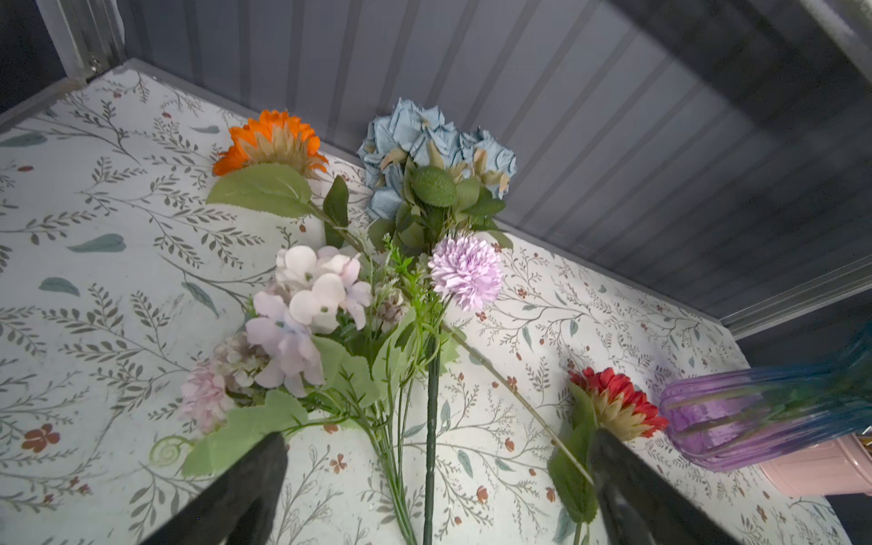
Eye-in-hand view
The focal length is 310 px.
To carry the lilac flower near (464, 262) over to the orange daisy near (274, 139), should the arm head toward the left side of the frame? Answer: Yes.
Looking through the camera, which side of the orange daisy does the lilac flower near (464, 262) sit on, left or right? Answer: Right.
